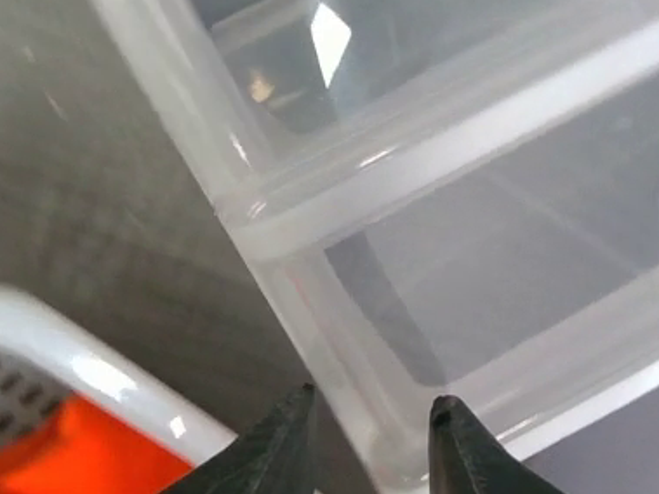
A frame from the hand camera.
Q1. Am I right that the spot at (527,265) is closer to the camera than the spot at (522,60), or not? Reply YES or NO.
A1. NO

Q2. What's the depth of the spot at (63,331) in this frame? A rough figure will do. Write numbers in words.
A2. nineteen centimetres

Q3. Does the spot at (583,186) lie farther from the camera than the spot at (56,91)? Reply YES or NO.
A3. YES

